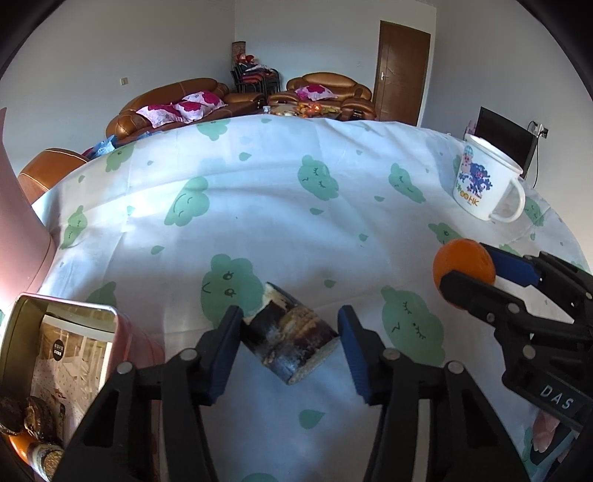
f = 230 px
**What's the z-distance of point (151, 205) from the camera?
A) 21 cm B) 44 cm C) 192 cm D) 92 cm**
A

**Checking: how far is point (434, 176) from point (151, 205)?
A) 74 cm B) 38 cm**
B

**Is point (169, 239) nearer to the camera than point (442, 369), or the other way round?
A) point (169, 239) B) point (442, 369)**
B

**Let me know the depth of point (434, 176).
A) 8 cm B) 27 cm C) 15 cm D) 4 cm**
B

